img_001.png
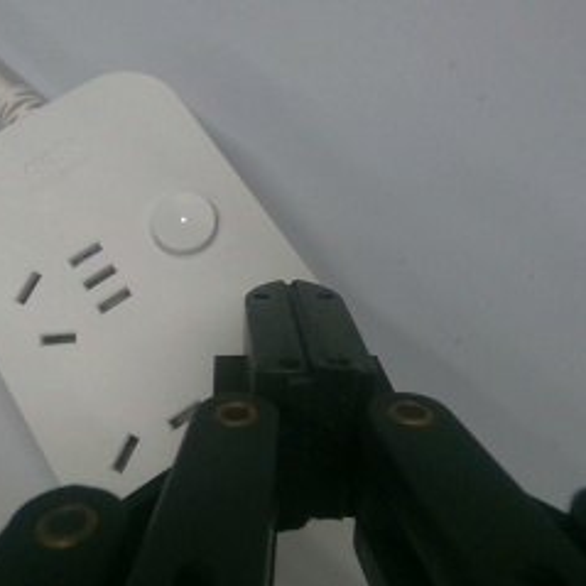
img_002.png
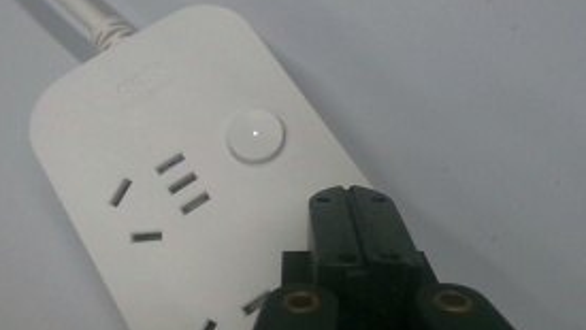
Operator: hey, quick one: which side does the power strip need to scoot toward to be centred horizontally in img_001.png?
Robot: Right
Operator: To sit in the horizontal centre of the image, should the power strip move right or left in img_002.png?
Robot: Right
